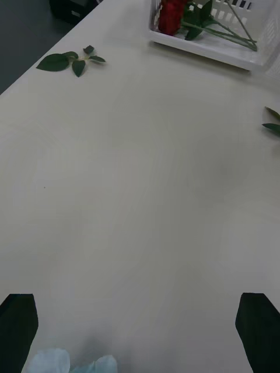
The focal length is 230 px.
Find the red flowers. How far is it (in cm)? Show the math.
Position in the image: (171, 14)
Edge pixels: (160, 12), (181, 18)
Apparent size = sqrt((181 - 160)^2 + (18 - 12)^2) = 22 px
Real size ≈ 6.1 cm
Distance from the camera = focal length * real size / apparent size = 230 * 6.1 / 22 = 63.8 cm
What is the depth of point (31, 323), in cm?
10.0
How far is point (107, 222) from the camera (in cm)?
36.4
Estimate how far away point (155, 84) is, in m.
0.555
